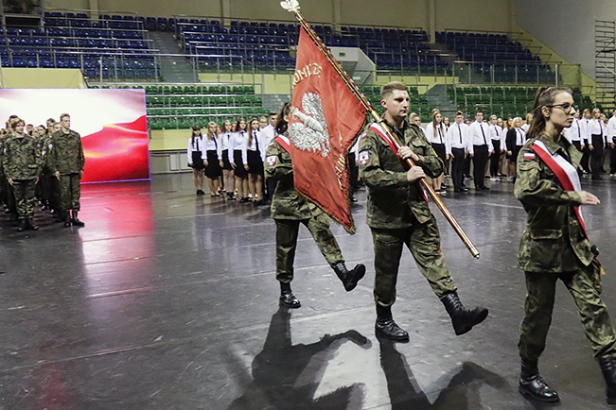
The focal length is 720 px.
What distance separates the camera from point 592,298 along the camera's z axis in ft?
11.6

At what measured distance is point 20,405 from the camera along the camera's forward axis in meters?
3.92

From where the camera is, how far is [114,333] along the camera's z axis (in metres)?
5.26

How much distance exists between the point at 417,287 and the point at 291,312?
1319 millimetres

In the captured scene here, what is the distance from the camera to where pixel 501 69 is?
91.0 ft

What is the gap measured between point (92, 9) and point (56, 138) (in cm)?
1652

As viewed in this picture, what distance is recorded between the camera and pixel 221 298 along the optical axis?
20.6 feet

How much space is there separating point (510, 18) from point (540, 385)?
3293 centimetres

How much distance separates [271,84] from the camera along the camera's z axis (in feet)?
83.8

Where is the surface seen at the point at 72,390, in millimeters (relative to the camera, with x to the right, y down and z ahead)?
(-1359, 1073, 4125)

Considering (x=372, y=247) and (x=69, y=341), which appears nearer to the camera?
(x=69, y=341)

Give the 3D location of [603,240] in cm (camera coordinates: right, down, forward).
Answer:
(351, 42, 845)

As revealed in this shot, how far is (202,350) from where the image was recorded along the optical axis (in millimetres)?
4805

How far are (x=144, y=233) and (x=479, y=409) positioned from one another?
766 centimetres

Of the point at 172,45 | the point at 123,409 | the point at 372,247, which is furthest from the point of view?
the point at 172,45

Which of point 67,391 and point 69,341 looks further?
point 69,341

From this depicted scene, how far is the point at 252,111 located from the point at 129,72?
4.22 meters

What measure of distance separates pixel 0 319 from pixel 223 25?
2432cm

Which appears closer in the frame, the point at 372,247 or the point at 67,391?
the point at 67,391

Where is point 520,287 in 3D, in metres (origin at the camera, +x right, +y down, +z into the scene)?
(1.88, 0.73, 6.28)

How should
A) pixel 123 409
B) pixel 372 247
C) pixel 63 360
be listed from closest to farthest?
pixel 123 409 → pixel 63 360 → pixel 372 247

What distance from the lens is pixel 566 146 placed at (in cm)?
364

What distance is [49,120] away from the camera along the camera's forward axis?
42.2 feet
